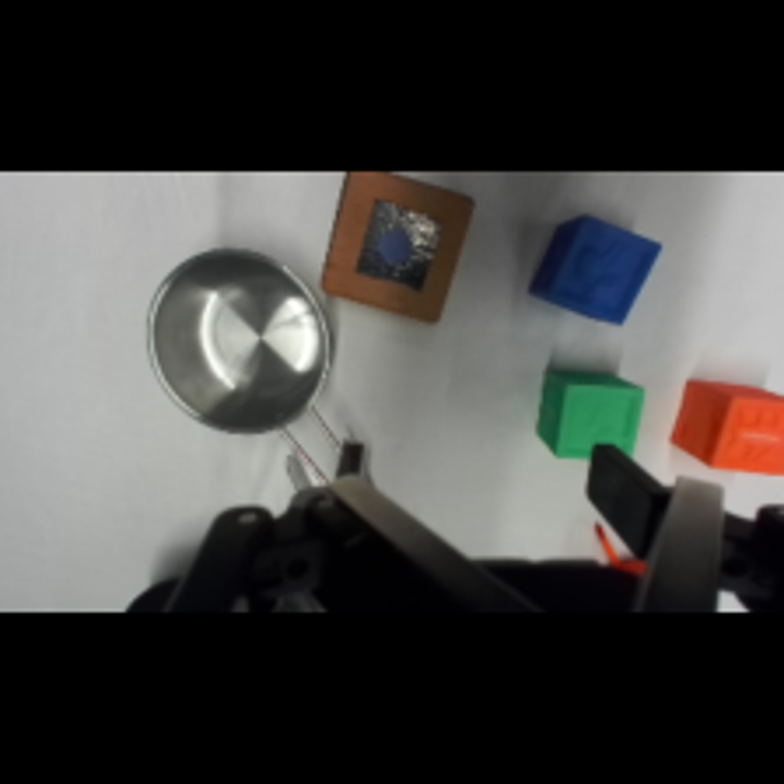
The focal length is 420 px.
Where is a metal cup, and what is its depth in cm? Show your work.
Location: (239, 337)
Endpoints: (220, 427), (292, 279)
Size in the image = sqrt((292 - 220)^2 + (427 - 279)^2) = 165 px
Actual size ≈ 12.9 cm
Depth = focal length * actual size / size in the image = 420 * 12.9 / 165 = 32.8 cm
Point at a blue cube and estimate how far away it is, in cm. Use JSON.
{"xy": [596, 267], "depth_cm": 28.5}
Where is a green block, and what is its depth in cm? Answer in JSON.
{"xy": [589, 411], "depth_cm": 31.1}
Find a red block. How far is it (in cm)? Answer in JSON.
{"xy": [733, 425], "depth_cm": 30.5}
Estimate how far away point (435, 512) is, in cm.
38.8
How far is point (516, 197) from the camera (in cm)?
32.3
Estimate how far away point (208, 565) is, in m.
0.084
